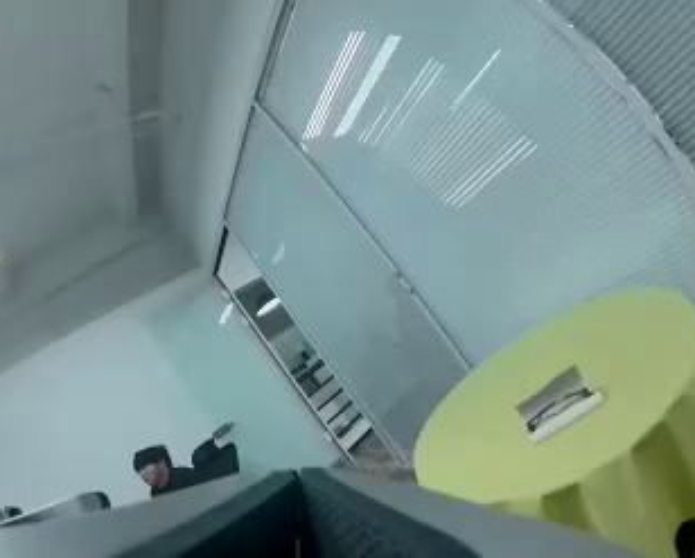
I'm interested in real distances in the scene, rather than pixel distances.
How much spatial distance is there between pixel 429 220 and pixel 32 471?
3170 mm

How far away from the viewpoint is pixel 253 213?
2.098 meters

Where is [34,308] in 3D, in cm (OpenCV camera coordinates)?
(-268.2, 22.4, 220.2)

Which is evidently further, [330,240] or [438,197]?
[330,240]

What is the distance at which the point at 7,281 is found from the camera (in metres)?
2.155

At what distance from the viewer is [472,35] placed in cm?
88.2

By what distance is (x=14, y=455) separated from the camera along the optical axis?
166.0 cm

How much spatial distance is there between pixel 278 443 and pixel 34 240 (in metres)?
2.837

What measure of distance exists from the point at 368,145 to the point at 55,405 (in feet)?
9.484

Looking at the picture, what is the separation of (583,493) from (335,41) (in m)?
1.493

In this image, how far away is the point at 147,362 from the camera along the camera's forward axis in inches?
97.58

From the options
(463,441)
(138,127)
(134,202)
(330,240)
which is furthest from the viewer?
(134,202)

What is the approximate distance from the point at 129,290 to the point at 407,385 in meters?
2.485

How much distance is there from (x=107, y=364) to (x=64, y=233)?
4.331 feet

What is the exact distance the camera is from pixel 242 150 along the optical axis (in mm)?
1874

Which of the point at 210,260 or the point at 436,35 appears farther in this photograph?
the point at 210,260

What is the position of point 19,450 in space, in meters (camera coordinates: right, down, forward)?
(-2.477, 1.318, 1.692)

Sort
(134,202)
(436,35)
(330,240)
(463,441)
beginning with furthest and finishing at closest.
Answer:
(134,202) → (330,240) → (436,35) → (463,441)

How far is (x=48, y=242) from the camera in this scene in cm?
238.7

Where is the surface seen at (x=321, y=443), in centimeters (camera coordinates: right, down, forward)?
(-20.1, 146.3, 282.6)

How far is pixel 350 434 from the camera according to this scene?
10.214 feet

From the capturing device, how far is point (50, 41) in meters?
1.323

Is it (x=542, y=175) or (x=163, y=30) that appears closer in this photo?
(x=542, y=175)
